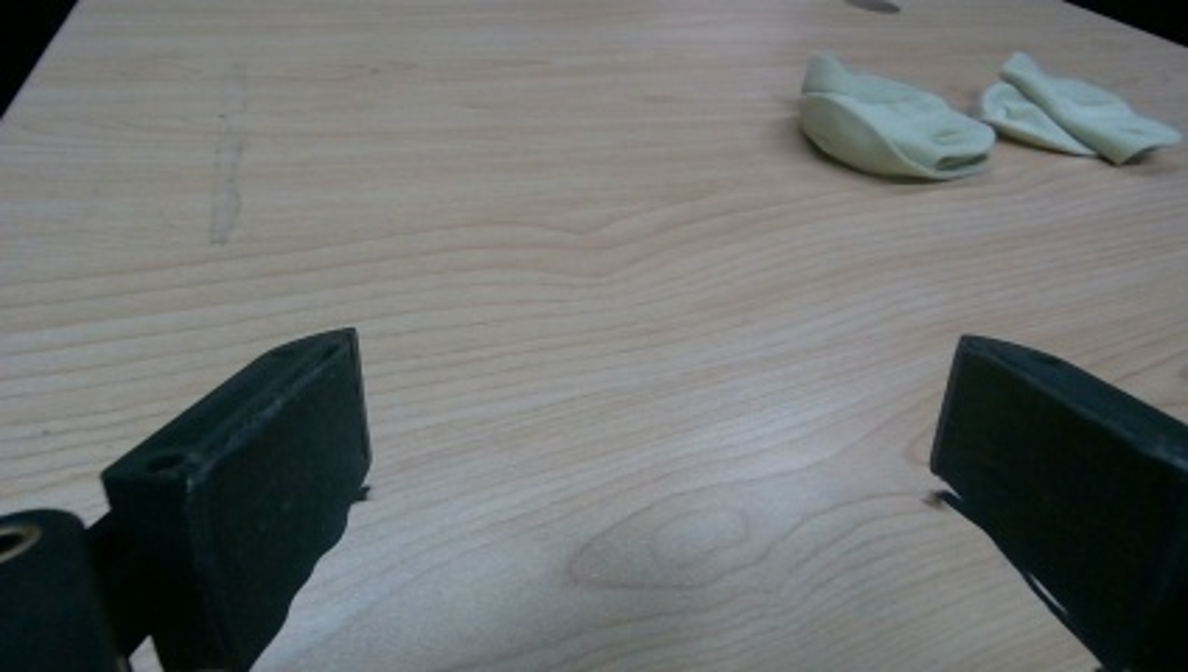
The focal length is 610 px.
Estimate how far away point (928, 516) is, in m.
0.150
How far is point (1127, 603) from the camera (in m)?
0.063
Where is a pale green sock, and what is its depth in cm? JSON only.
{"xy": [875, 121], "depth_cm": 28.2}
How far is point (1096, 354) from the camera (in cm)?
20.4
